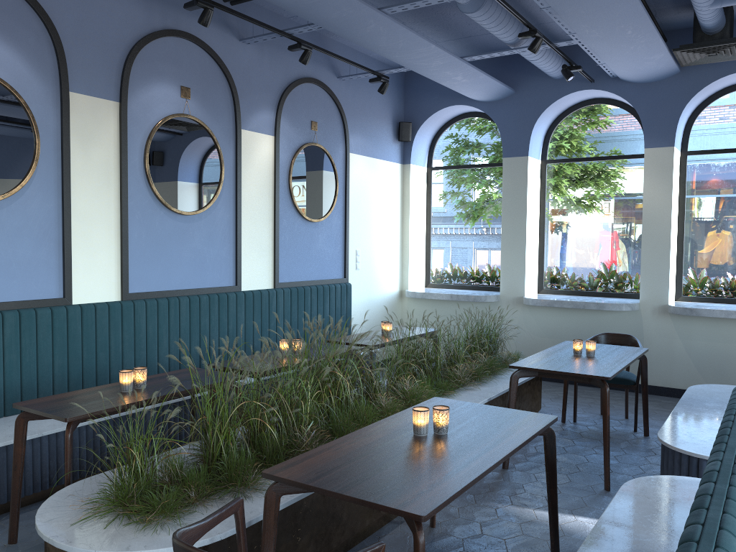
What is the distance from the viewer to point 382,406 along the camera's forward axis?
4.15 meters

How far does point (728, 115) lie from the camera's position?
6915mm

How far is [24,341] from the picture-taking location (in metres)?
4.28

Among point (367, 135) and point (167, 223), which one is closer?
point (167, 223)

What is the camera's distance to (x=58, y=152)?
4.51 metres

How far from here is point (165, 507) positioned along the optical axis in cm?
265

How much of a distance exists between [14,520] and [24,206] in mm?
2052

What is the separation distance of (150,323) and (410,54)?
3.36 metres

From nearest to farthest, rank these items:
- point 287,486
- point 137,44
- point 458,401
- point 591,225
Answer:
point 287,486
point 458,401
point 137,44
point 591,225

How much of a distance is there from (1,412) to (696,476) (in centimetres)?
432

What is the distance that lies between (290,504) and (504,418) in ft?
3.68

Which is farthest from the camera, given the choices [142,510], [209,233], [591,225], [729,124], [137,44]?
[591,225]

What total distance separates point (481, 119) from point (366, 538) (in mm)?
6270

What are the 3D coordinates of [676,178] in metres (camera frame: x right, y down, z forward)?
(3.39, -1.07, 7.01)

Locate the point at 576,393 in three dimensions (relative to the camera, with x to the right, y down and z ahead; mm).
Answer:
(1913, 1077, 5839)

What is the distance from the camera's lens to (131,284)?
5053mm

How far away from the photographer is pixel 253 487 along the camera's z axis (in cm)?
293

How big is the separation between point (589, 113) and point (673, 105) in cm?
111

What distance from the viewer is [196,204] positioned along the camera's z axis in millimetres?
5566

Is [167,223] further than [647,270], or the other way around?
[647,270]

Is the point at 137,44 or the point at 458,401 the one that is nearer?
the point at 458,401

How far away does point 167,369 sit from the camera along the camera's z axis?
208 inches

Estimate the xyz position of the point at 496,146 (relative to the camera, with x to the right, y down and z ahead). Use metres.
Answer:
(1.68, -1.70, 8.37)
